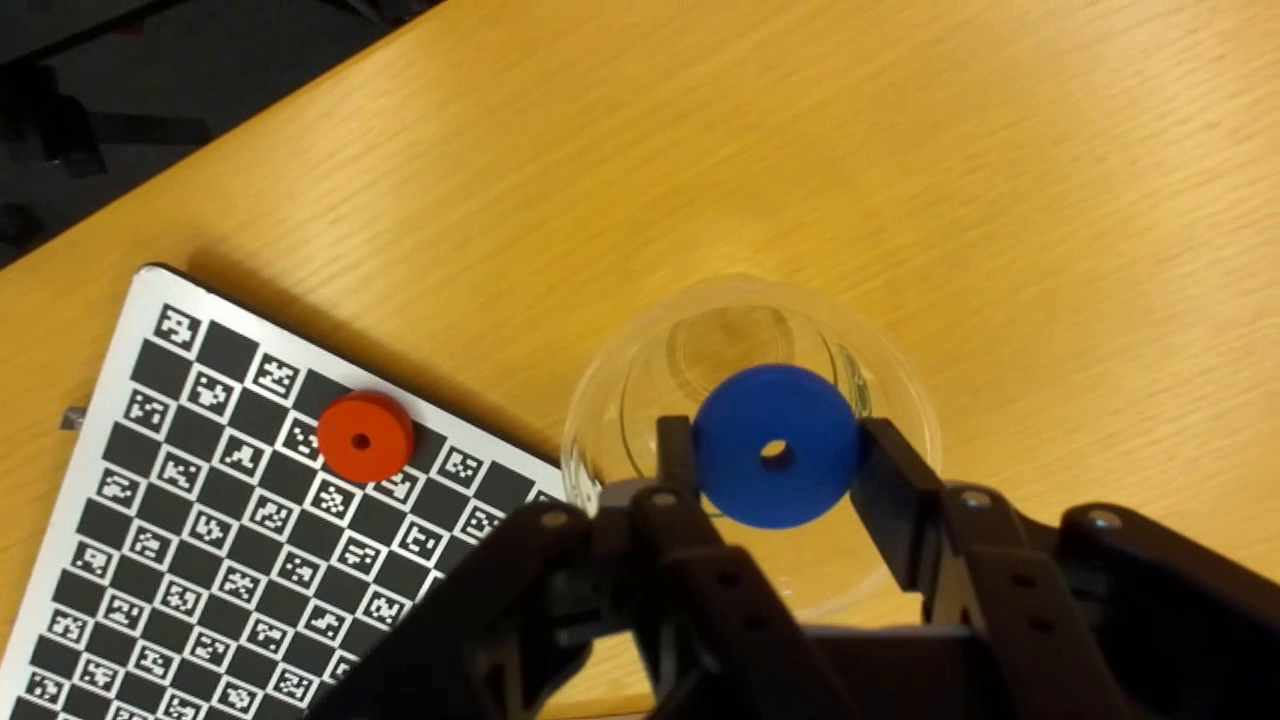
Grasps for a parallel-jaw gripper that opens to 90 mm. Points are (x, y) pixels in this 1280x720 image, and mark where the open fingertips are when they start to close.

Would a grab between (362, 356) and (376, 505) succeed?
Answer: Yes

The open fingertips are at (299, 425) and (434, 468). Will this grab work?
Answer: Yes

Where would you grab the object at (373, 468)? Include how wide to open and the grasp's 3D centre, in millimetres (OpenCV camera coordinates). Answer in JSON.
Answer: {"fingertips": [[309, 387], [428, 477]], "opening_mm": 58, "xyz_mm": [-109, 28, 293]}

